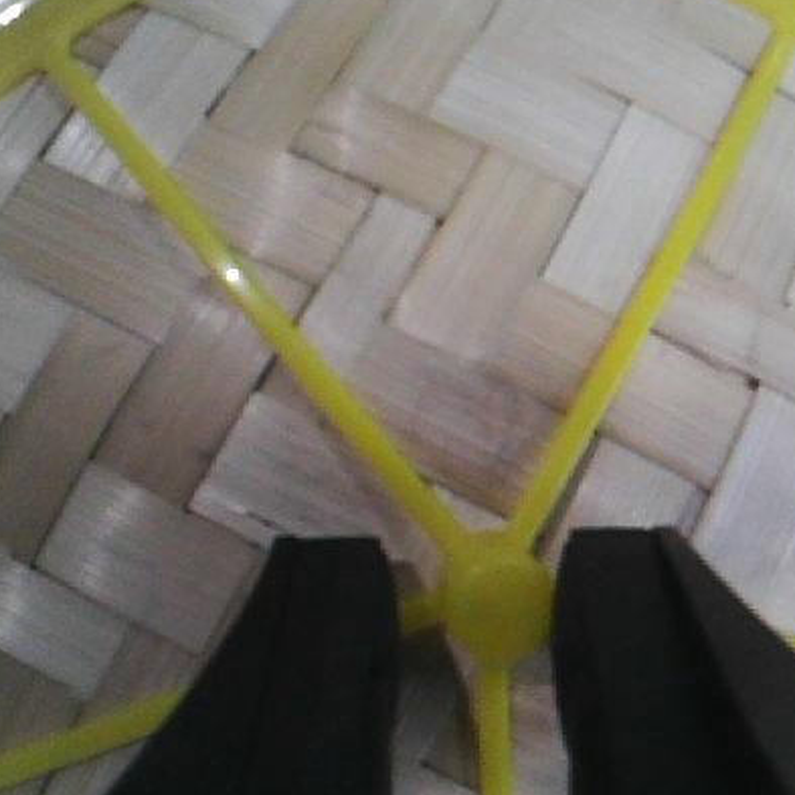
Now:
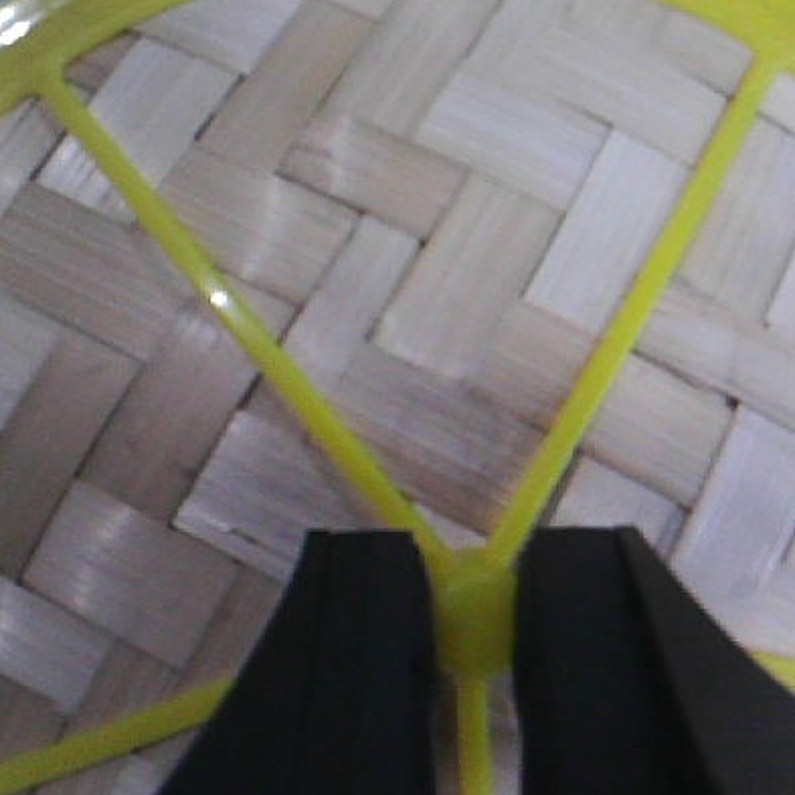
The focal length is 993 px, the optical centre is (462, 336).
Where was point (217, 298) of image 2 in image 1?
[230, 278]
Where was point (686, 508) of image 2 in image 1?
[706, 490]
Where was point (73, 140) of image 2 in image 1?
[82, 117]
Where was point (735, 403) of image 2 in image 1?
[755, 383]
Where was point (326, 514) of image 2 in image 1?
[345, 497]
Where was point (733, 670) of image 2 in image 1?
[770, 656]
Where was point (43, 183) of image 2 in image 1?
[51, 160]
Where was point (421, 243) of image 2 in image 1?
[438, 222]
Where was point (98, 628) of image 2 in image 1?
[113, 611]
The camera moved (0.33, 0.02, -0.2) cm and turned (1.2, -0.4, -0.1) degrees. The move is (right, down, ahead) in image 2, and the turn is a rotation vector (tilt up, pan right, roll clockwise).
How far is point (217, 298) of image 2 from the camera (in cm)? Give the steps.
Same point in image 1: (230, 278)
Lens distortion: small
With the camera's turn undone = (230, 278) rotated by (-1.2, 0.4, 0.1) degrees = (238, 299)
Shift in x = 238 - 217 = 21 px
Pixels from centre = 238 - 462 = -224 px
Depth = (focal length * move right - pixels from centre * move ahead) / shift = (993 * 0.33 - (-224) * (-0.2)) / 21 = (327.69 - 44.8) / 21 = 282.89 / 21 = 13.5 cm
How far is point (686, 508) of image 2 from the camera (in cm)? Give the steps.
Same point in image 1: (706, 490)
Lens distortion: small
With the camera's turn undone = (706, 490) rotated by (-1.2, 0.4, 0.1) degrees = (714, 512)
Shift in x = 714 - 686 = 28 px
Pixels from centre = 714 - 462 = 252 px
Depth = (focal length * move right - pixels from centre * move ahead) / shift = (993 * 0.33 - 252 * (-0.2)) / 28 = (327.69 - (-50.4)) / 28 = 378.09 / 28 = 13.5 cm
